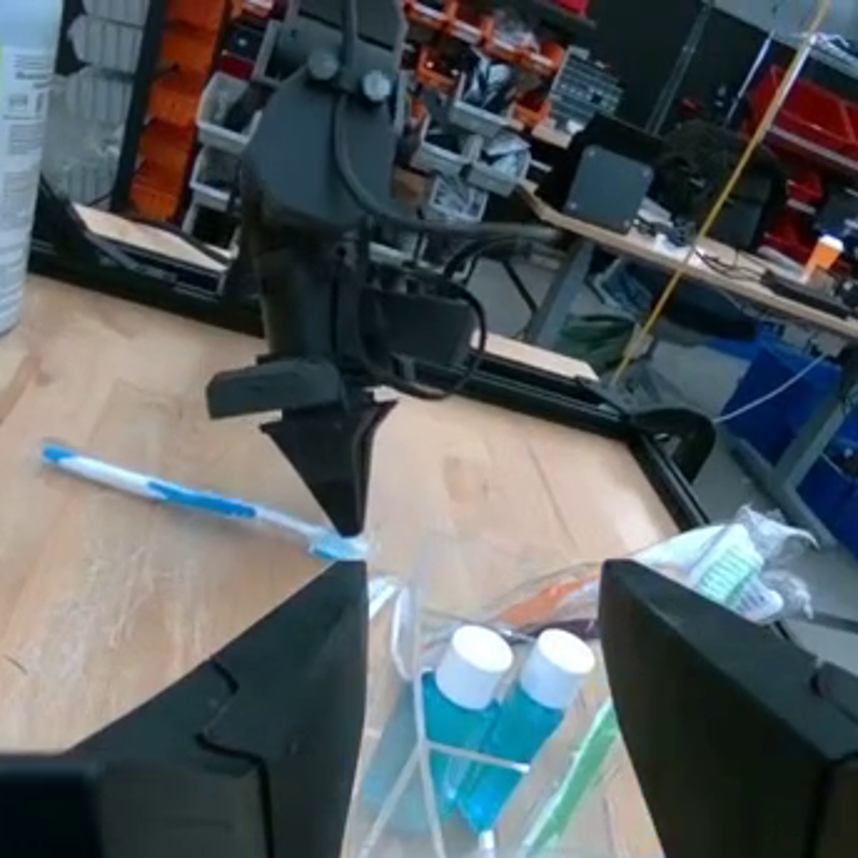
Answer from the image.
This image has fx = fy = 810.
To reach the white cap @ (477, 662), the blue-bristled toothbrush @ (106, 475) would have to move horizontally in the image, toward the right.
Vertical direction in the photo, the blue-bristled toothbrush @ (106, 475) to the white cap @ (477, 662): down.
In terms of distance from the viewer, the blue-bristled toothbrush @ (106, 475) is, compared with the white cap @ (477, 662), farther.
